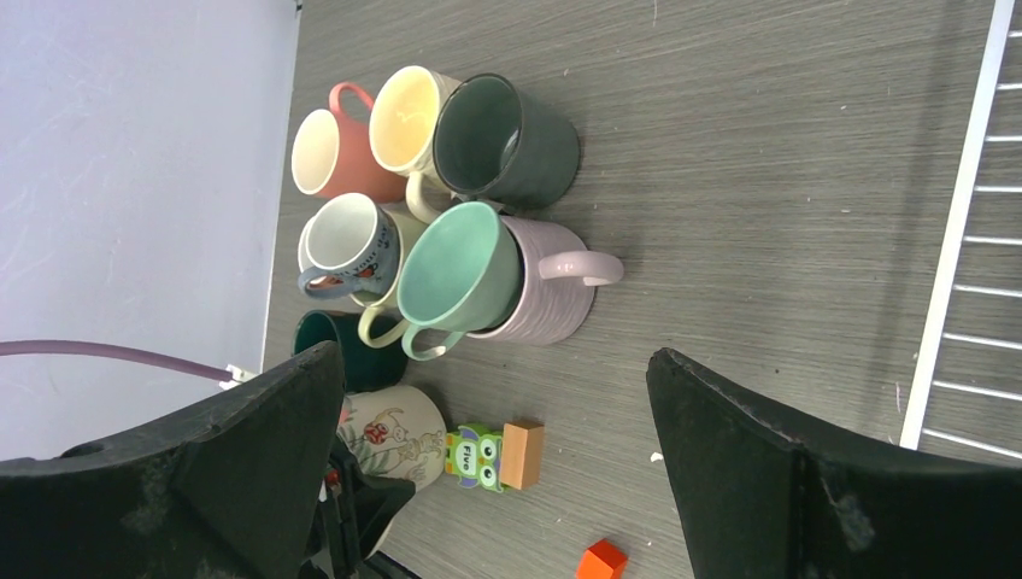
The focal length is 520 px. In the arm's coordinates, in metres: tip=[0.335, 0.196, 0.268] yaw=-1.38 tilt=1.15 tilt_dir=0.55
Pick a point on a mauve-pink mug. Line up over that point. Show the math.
Mauve-pink mug: pixel (565, 268)
Where the gripper would land: (737, 366)
Gap right in the image: about -0.083 m
Gap up in the image: about 0.065 m
Image right, in the arm's axes = (cos(yaw), sin(yaw)) = (cos(-1.38), sin(-1.38)) = (0.190, -0.982)
Image up, in the arm's axes = (-sin(yaw), cos(yaw)) = (0.982, 0.190)
Move = gap right * image right + gap up * image up = -0.083 * (0.190, -0.982) + 0.065 * (0.982, 0.190) = (0.048, 0.094) m
Target = tip + move = (0.335, 0.196) + (0.048, 0.094) = (0.383, 0.290) m
Length of the move = sqrt(0.048^2 + 0.094^2) = 0.106 m
Lined up before the move (within 0.02 m)? 0.106 >= 0.02, so no
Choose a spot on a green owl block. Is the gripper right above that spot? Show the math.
Green owl block: pixel (474, 443)
Where the gripper would land: (737, 366)
Gap right in the image: about -0.223 m
Gap up in the image: about -0.065 m
Image right, in the arm's axes = (cos(yaw), sin(yaw)) = (cos(-1.38), sin(-1.38)) = (0.190, -0.982)
Image up, in the arm's axes = (-sin(yaw), cos(yaw)) = (0.982, 0.190)
Move = gap right * image right + gap up * image up = -0.223 * (0.190, -0.982) + (-0.065) * (0.982, 0.190) = (-0.106, 0.207) m
Target = tip + move = (0.335, 0.196) + (-0.106, 0.207) = (0.229, 0.403) m
Length of the move = sqrt((-0.106)^2 + 0.207^2) = 0.233 m
Lined up (within 0.02 m)? 0.233 >= 0.02, so no
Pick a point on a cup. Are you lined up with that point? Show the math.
Cup: pixel (335, 168)
Where the gripper would land: (737, 366)
Gap right in the image: about -0.307 m
Gap up in the image: about 0.183 m
Image right, in the arm's axes = (cos(yaw), sin(yaw)) = (cos(-1.38), sin(-1.38)) = (0.190, -0.982)
Image up, in the arm's axes = (-sin(yaw), cos(yaw)) = (0.982, 0.190)
Move = gap right * image right + gap up * image up = -0.307 * (0.190, -0.982) + 0.183 * (0.982, 0.190) = (0.121, 0.336) m
Target = tip + move = (0.335, 0.196) + (0.121, 0.336) = (0.456, 0.532) m
Length of the move = sqrt(0.121^2 + 0.336^2) = 0.357 m
Lined up (within 0.02 m)? 0.357 >= 0.02, so no
